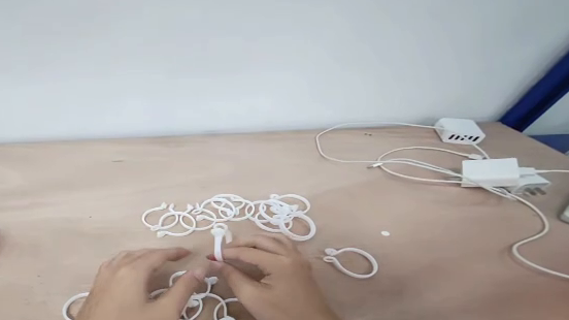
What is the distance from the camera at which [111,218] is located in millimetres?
355

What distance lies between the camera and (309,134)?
65.1 centimetres

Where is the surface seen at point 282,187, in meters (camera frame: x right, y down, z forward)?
(-0.005, 0.052, 0.483)

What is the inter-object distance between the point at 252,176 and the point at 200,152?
11.0 cm

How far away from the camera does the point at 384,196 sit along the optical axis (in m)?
0.511

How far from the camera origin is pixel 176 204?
40.4 cm

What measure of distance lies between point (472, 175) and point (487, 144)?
0.204 metres

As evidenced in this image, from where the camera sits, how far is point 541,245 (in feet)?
1.542

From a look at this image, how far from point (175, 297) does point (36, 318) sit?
157 mm

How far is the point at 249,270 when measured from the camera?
268 millimetres

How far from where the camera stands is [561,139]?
80.2cm

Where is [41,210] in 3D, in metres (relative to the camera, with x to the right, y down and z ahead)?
(-0.311, 0.080, 0.340)

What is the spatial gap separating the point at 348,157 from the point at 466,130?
23.1 cm

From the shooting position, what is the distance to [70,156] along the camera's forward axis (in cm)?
45.8

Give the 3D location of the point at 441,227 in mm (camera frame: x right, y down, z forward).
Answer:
(186, 117, 470)

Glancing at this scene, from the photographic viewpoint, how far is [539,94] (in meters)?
0.771

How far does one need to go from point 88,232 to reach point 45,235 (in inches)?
2.12

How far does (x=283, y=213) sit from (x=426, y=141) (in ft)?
1.213
